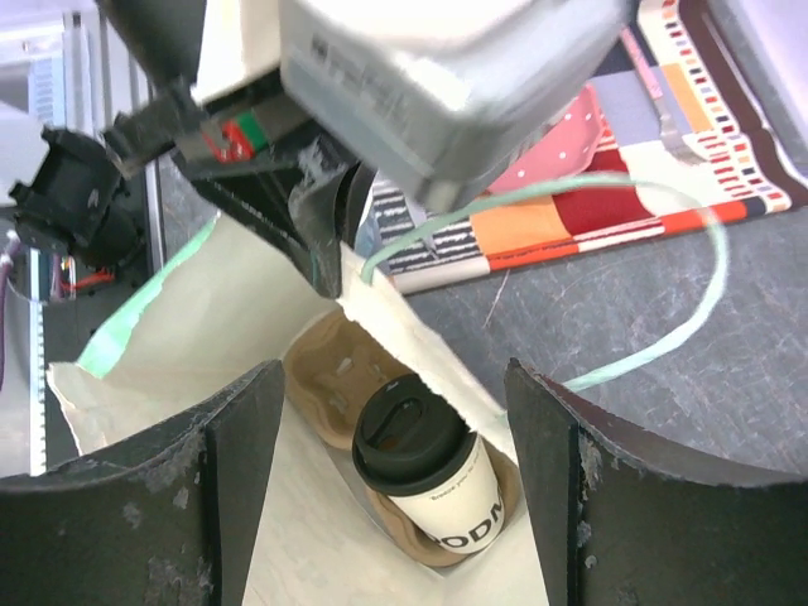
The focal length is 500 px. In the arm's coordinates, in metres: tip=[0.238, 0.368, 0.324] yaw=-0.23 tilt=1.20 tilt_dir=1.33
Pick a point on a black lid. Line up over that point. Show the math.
Black lid: at (413, 441)
Spot straight below the gripper: (387, 429)
Gap right in the image ≈ 0.015 m
Gap up in the image ≈ -0.009 m
Image right, in the arm's axes = (cos(yaw), sin(yaw)) = (cos(-0.23), sin(-0.23)) = (0.974, -0.228)
Image up, in the arm's axes = (-sin(yaw), cos(yaw)) = (0.228, 0.974)
Move = gap right × image right + gap up × image up = 0.015 × (0.974, -0.228) + (-0.009) × (0.228, 0.974) = (0.013, -0.012) m
Target = tip + move = (0.238, 0.368) + (0.013, -0.012) = (0.251, 0.356) m
Distance to move = √(0.013² + (-0.012)²) = 0.018 m
Lined up already (within 0.02 m)? 0.018 < 0.02, so yes
